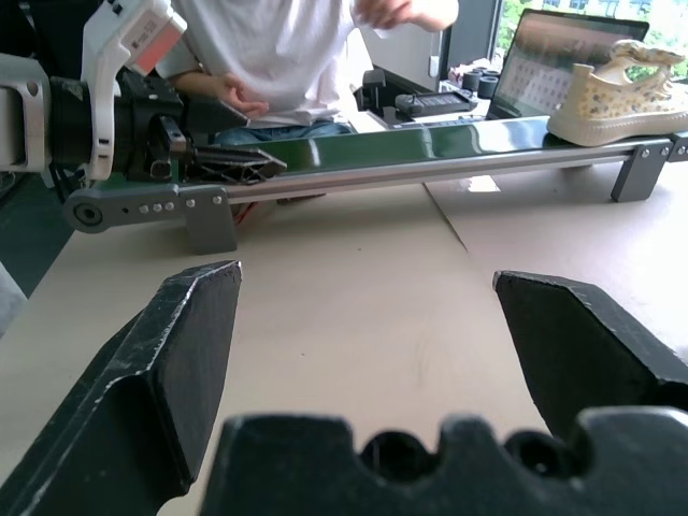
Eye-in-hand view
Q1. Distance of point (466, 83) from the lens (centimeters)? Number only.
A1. 126.4

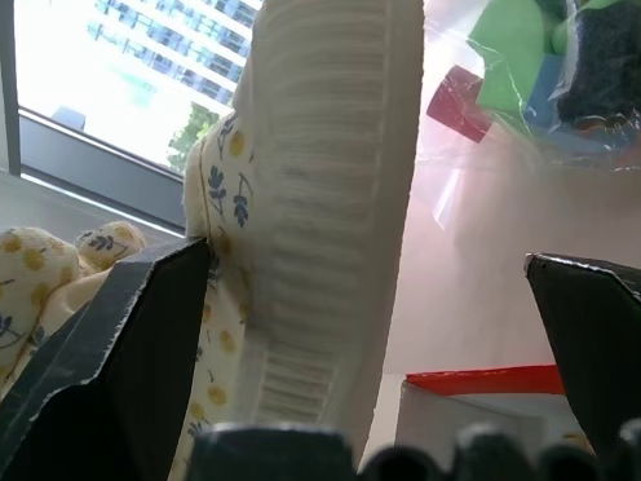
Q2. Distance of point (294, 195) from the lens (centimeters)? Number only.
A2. 8.6

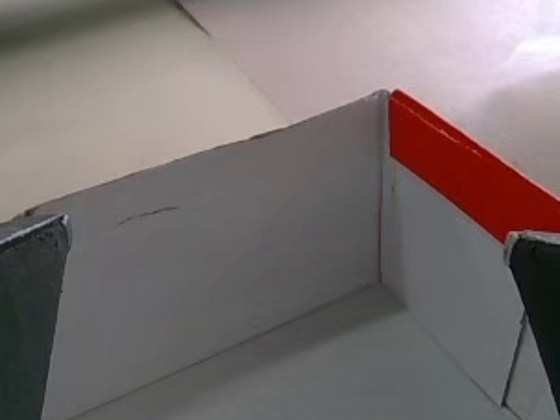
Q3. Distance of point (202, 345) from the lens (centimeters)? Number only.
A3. 24.4

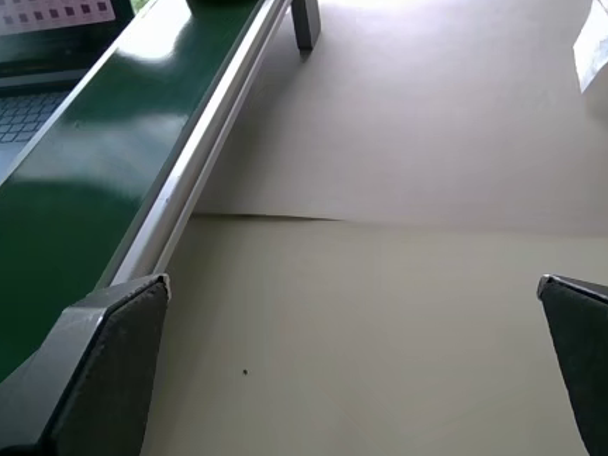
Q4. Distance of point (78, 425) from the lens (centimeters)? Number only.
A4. 6.3

